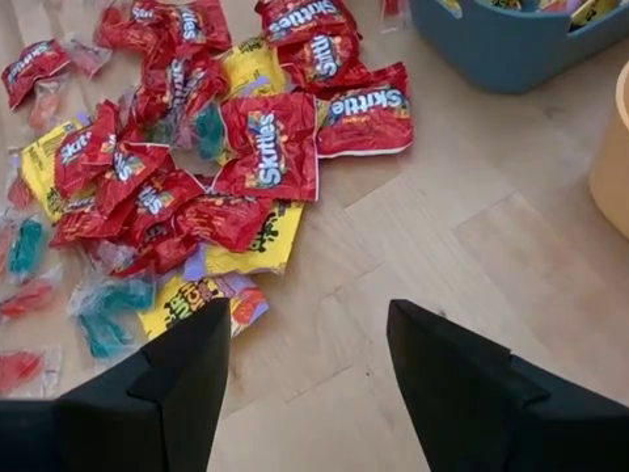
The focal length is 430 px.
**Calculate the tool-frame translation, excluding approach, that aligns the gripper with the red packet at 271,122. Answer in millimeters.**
Shift 12 millimeters left and 28 millimeters up.

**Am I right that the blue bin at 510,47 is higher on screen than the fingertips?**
Yes.

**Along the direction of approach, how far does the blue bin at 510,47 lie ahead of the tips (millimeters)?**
Approximately 165 millimeters.

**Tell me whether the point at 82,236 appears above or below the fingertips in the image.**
In the image, the point at 82,236 is above the fingertips.

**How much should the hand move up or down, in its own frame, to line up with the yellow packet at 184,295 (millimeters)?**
It's 78 millimeters down in the gripper's frame.

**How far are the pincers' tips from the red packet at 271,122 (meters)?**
Distance is 0.219 meters.

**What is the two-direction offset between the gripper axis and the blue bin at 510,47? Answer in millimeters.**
It's 123 millimeters right and 74 millimeters up in the gripper's frame.

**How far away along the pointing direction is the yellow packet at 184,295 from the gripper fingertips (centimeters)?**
Still 15.6 centimeters.

